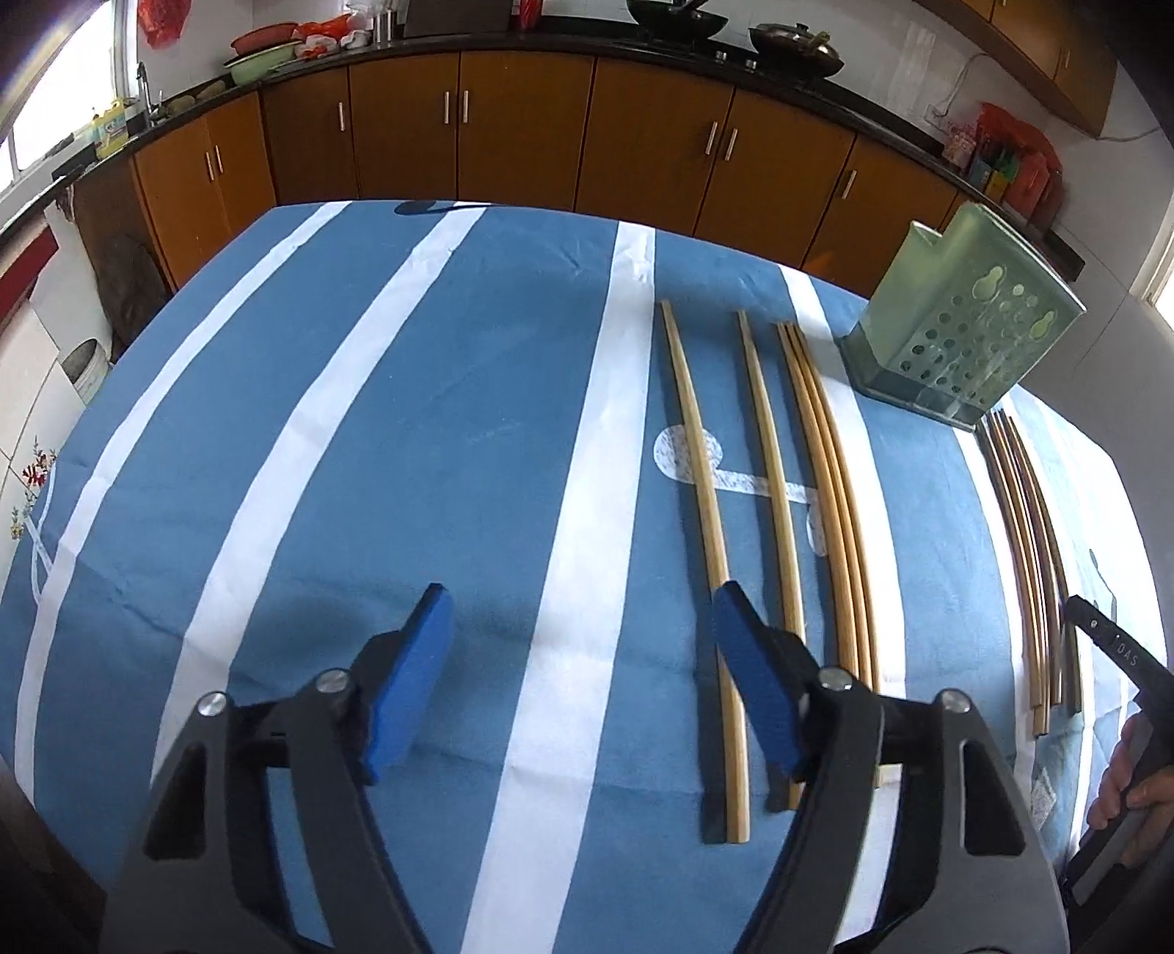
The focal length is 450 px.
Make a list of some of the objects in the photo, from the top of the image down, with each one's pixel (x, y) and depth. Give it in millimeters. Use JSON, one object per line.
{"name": "light wooden chopstick", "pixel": [789, 580], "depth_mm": 159}
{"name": "light wooden chopstick", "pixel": [734, 733], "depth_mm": 126}

